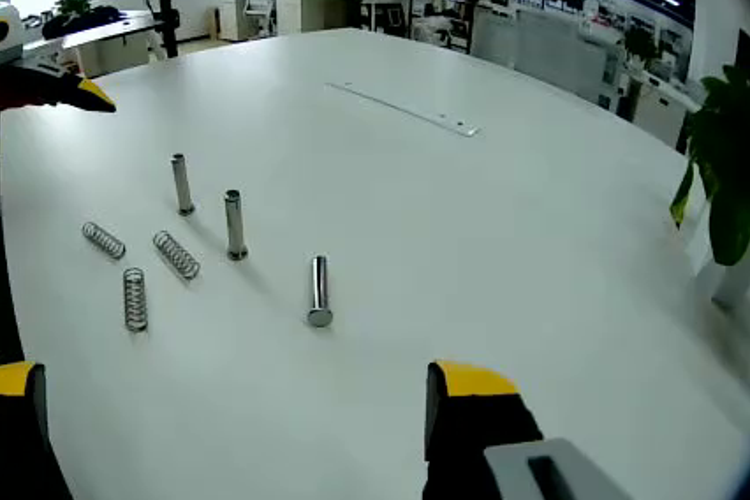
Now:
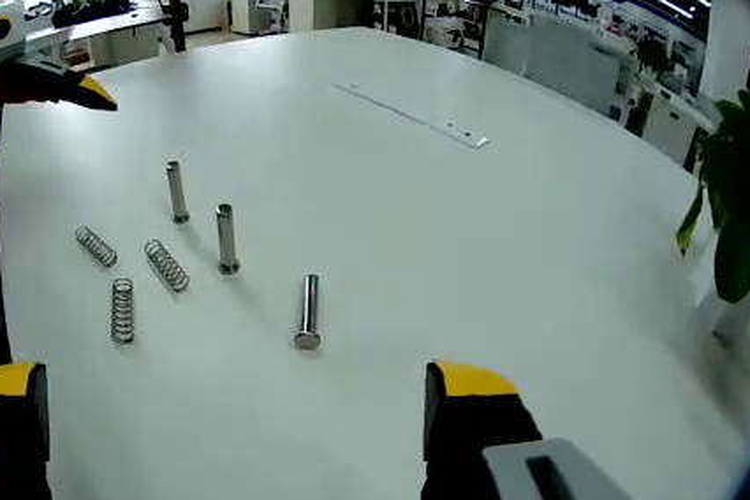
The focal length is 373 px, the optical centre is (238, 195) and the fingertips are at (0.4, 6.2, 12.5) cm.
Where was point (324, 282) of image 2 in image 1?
[333, 264]
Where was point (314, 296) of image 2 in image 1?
[323, 278]
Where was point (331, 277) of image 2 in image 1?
[338, 260]
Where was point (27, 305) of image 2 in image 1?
[36, 301]
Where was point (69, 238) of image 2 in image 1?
[76, 234]
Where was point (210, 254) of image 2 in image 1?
[218, 242]
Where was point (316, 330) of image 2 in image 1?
[327, 307]
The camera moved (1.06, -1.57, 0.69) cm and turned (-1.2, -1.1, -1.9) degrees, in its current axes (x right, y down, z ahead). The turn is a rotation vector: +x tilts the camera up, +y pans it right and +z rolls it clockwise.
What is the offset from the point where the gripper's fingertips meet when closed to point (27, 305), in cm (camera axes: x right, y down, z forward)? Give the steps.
In image 1: (36, 301)
Lens distortion: too large to triangulate
Depth ≈ 26.1 cm
Right of the camera ≈ -17.4 cm
Down from the camera ≈ 9.0 cm
From the fingertips = (right, down, depth) - fingertips = (-17.4, 9.0, 26.1) - (0.4, 6.2, 12.5) = (-17.8, 2.8, 13.6) cm
If I closed now, would that point be between the fingertips? no
